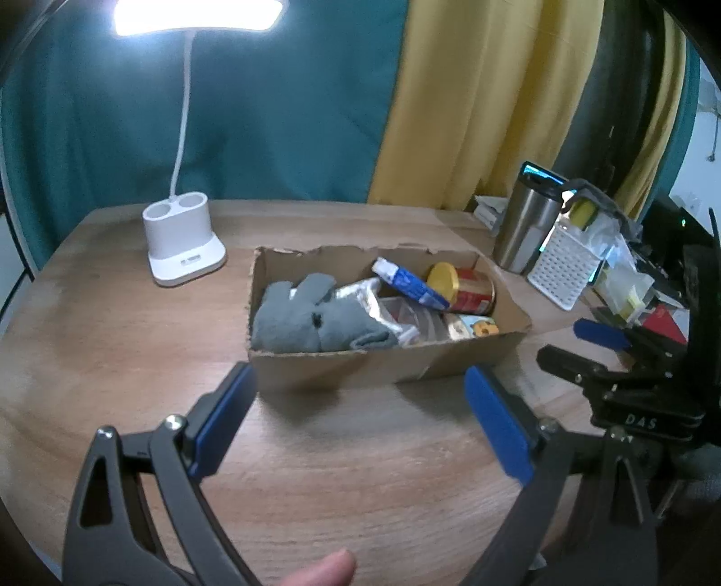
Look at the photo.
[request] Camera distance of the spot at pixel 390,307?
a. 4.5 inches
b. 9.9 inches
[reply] b
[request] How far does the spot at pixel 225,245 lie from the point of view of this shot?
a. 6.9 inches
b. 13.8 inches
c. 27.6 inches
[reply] b
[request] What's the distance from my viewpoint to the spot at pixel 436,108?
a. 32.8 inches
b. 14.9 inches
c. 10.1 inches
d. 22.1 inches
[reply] b
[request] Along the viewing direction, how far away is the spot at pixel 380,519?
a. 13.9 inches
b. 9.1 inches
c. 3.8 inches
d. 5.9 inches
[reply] d
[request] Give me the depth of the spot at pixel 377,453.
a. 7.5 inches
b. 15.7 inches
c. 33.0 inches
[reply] a
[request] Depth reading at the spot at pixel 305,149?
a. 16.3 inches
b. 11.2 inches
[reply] a
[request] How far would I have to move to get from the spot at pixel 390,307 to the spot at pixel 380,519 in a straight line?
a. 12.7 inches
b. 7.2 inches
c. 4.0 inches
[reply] b
